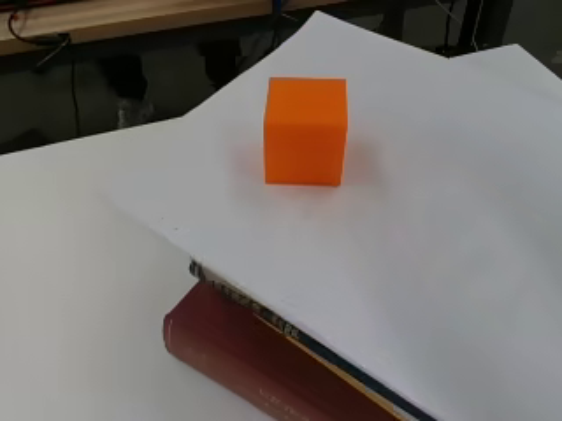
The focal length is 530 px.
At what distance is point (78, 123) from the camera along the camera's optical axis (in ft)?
3.037

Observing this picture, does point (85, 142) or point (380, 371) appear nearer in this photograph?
point (380, 371)

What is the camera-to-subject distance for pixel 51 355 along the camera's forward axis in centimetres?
40.3

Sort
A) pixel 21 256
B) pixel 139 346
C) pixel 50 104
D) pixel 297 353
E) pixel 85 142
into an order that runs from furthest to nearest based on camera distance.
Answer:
pixel 50 104 > pixel 85 142 > pixel 21 256 > pixel 139 346 > pixel 297 353

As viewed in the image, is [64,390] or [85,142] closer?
[64,390]

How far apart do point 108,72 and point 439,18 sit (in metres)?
0.627

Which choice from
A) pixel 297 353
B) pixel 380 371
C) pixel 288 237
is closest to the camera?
pixel 380 371

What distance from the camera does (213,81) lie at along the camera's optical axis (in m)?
0.972

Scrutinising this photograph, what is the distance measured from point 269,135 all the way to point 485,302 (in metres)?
0.123

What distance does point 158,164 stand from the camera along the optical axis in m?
0.297

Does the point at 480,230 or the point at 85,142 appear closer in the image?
the point at 480,230

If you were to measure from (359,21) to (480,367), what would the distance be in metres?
0.902

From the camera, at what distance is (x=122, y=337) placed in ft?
1.350

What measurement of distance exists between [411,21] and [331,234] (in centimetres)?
86.1

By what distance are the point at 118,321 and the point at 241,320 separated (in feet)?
0.372

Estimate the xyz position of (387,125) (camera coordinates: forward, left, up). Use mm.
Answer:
(312, -60, 50)

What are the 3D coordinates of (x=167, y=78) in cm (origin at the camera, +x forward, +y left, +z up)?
(97.6, 21.1, 24.2)

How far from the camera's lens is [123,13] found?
0.984 m

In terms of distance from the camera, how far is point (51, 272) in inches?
17.87

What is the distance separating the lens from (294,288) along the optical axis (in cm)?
24.1

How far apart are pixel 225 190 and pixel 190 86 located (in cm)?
73.1

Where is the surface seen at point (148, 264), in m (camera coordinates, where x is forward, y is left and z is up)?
(0.459, 0.116, -0.046)

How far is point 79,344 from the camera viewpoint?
0.408 metres
